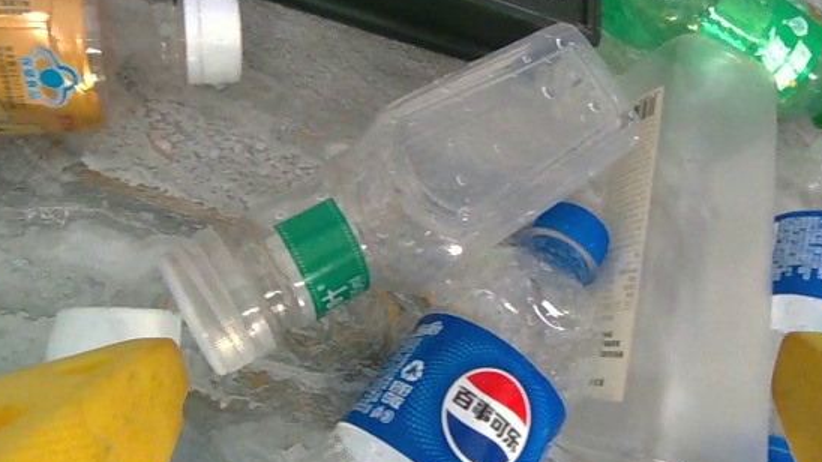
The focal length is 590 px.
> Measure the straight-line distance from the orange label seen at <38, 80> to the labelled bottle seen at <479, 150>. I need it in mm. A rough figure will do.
124 millimetres
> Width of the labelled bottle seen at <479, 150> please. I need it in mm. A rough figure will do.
51 millimetres
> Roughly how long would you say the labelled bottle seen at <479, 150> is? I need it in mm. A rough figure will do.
159 millimetres
